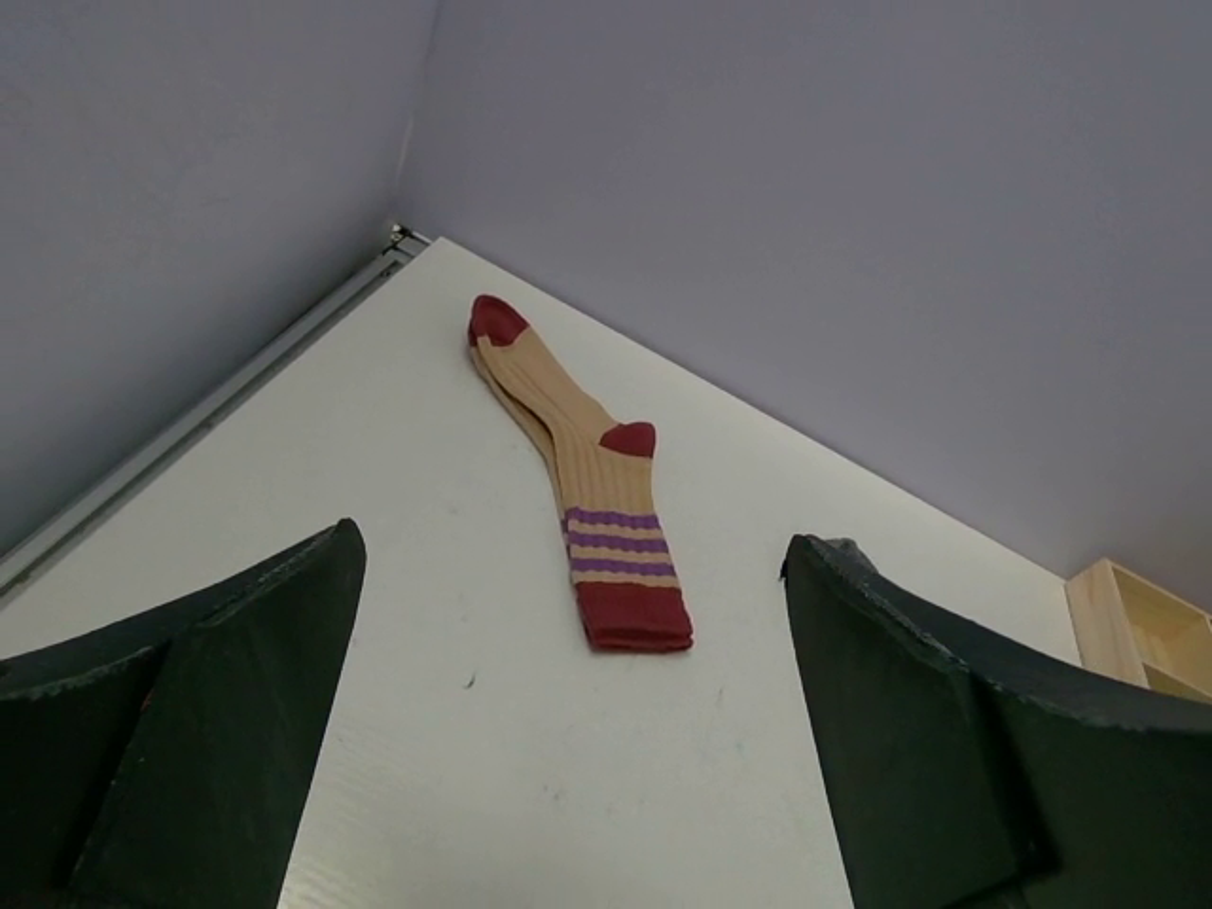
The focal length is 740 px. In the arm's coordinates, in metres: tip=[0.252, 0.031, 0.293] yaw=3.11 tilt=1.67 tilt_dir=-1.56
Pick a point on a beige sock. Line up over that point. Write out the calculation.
Beige sock: pixel (578, 483)
Where the gripper would land: (347, 905)
Error right in the picture ≈ 0.093 m
Error up in the picture ≈ 0.281 m
Picture right, in the arm's axes = (cos(yaw), sin(yaw)) = (cos(3.11), sin(3.11)) = (-1.000, 0.032)
Picture up, in the arm's axes = (-sin(yaw), cos(yaw)) = (-0.032, -1.000)
Move = error right · picture right + error up · picture up = 0.093 · (-1.000, 0.032) + 0.281 · (-0.032, -1.000) = (-0.102, -0.278) m
New position = tip + move = (0.252, 0.031) + (-0.102, -0.278) = (0.150, -0.247) m
Length of the move = √((-0.102)² + (-0.278)²) = 0.296 m
Lined up to begin with (within 0.02 m)? 0.296 ≥ 0.02, so no
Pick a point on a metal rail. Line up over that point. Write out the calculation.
Metal rail: pixel (207, 421)
Where the gripper would land: (347, 905)
Error right in the picture ≈ -0.160 m
Error up in the picture ≈ 0.268 m
Picture right, in the arm's axes = (cos(yaw), sin(yaw)) = (cos(3.11), sin(3.11)) = (-1.000, 0.032)
Picture up, in the arm's axes = (-sin(yaw), cos(yaw)) = (-0.032, -1.000)
Move = error right · picture right + error up · picture up = -0.160 · (-1.000, 0.032) + 0.268 · (-0.032, -1.000) = (0.151, -0.273) m
New position = tip + move = (0.252, 0.031) + (0.151, -0.273) = (0.403, -0.242) m
Length of the move = √(0.151² + (-0.273)²) = 0.312 m
Lined up to begin with (within 0.02 m)? 0.312 ≥ 0.02, so no
